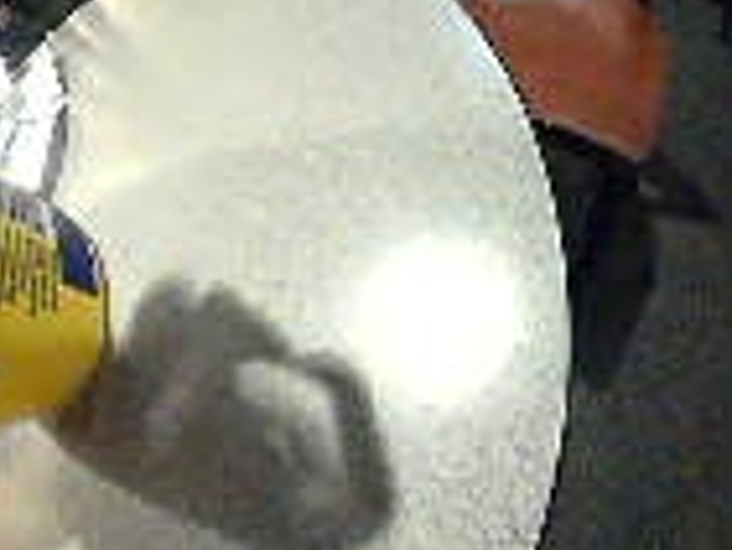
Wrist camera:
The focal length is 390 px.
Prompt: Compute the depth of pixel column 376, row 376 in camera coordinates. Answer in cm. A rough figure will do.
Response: 7 centimeters from the camera.

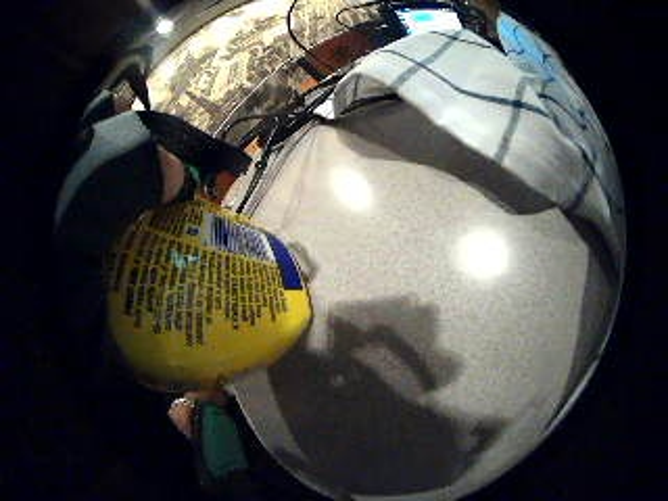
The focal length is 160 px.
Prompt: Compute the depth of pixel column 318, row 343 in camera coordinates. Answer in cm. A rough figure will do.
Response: 6 centimeters from the camera.

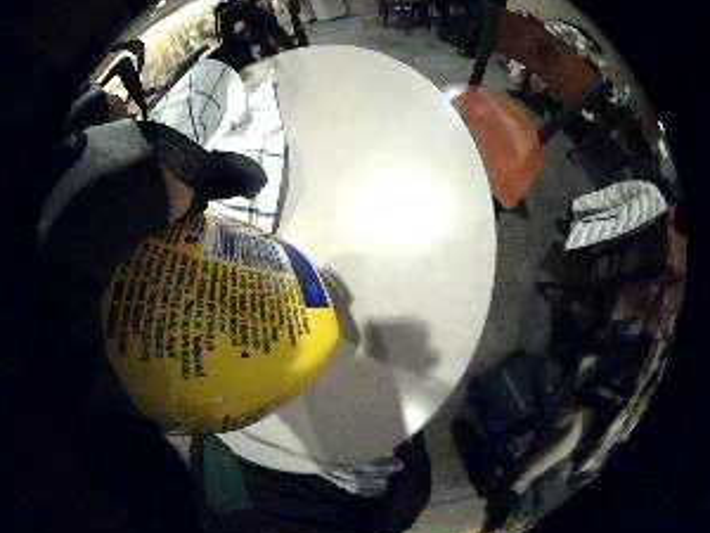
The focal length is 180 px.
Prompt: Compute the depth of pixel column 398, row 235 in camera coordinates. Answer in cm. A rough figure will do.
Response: 13 centimeters from the camera.

